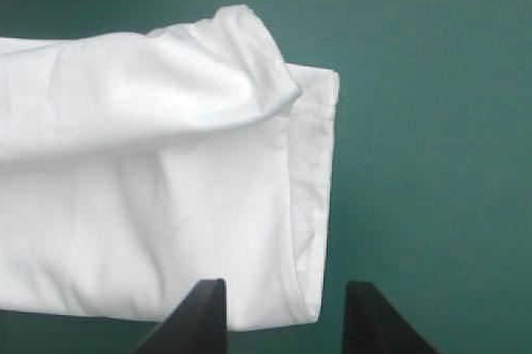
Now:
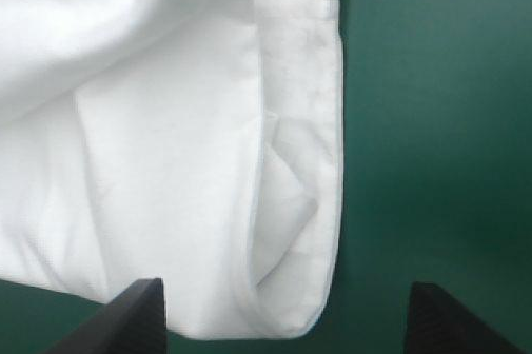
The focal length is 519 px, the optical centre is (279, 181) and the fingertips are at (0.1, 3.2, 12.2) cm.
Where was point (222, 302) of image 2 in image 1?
[272, 299]
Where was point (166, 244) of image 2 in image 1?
[222, 262]
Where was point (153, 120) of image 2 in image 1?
[214, 175]
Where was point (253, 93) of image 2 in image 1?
[283, 161]
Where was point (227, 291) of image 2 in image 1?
[277, 291]
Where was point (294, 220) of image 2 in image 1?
[300, 247]
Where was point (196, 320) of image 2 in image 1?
[245, 315]
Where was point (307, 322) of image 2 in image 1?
[316, 314]
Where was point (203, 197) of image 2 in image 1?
[250, 229]
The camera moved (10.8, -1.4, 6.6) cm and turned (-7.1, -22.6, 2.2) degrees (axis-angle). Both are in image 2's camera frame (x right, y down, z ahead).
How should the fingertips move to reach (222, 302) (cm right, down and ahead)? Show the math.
In image 1: (272, 299)
Lens distortion: small
With the camera's turn undone = (272, 299) rotated by (7.1, 22.6, -2.2) degrees = (489, 235)
Shift in x = 489 - 222 = 267 px
Pixels from centre = 489 - 279 = 210 px
Depth = (focal length * move right - pixels from centre * move ahead) / shift = (519 * 10.8 - 210 * 6.6) / 267 = (5605.2 - 1386) / 267 = 4219.2 / 267 = 15.8 cm
Right of the camera = (x - centre x) * depth / focal length = (222 - 279) * 15.8 / 519 = -1.7 cm
Down from the camera = (y - centre y) * depth / focal length = (302 - 181) * 15.8 / 519 = 3.7 cm
Offset = (right, down, depth) - fingertips = (-1.7, 3.7, 15.8) - (0.1, 3.2, 12.2) = (-1.8, 0.5, 3.6) cm
Between the fingers? no
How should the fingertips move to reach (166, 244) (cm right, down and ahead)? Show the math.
In image 1: (222, 262)
Lens distortion: small
With the camera's turn undone = (222, 262) rotated by (7.1, 22.6, -2.2) degrees = (433, 196)
Shift in x = 433 - 166 = 267 px
Pixels from centre = 433 - 279 = 154 px
Depth = (focal length * move right - pixels from centre * move ahead) / shift = (519 * 10.8 - 154 * 6.6) / 267 = (5605.2 - 1016.4) / 267 = 4588.8 / 267 = 17.2 cm
Right of the camera = (x - centre x) * depth / focal length = (166 - 279) * 17.2 / 519 = -3.7 cm
Down from the camera = (y - centre y) * depth / focal length = (244 - 181) * 17.2 / 519 = 2.1 cm
Offset = (right, down, depth) - fingertips = (-3.7, 2.1, 17.2) - (0.1, 3.2, 12.2) = (-3.8, -1.1, 5.0) cm
Between the fingers? no
